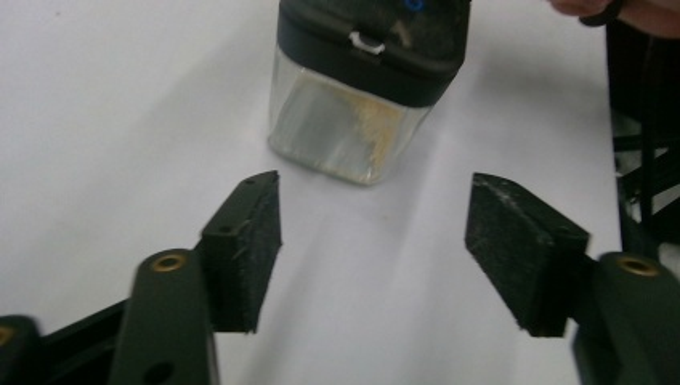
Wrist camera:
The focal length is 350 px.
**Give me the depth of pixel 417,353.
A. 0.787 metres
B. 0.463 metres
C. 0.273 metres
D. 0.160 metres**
D

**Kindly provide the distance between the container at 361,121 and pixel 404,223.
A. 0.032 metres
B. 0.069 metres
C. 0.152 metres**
B

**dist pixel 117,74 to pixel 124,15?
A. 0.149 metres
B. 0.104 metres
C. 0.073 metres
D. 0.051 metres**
D

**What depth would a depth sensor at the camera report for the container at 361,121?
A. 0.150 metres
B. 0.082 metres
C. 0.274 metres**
A

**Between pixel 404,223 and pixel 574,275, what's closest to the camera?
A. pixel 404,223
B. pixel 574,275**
B

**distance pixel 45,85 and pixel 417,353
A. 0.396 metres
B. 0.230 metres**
B

